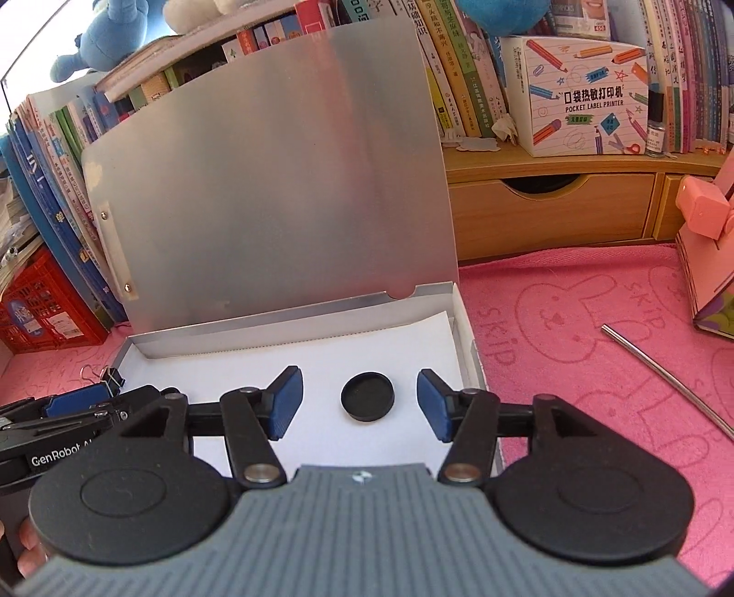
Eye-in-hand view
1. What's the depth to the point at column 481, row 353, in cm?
21.7 centimetres
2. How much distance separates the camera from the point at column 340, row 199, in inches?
8.9 inches
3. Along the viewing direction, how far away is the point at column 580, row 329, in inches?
8.2 inches
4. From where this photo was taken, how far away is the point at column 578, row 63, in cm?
16.6 centimetres
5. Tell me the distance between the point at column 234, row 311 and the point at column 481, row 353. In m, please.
0.199 metres
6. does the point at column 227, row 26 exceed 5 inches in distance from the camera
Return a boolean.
true
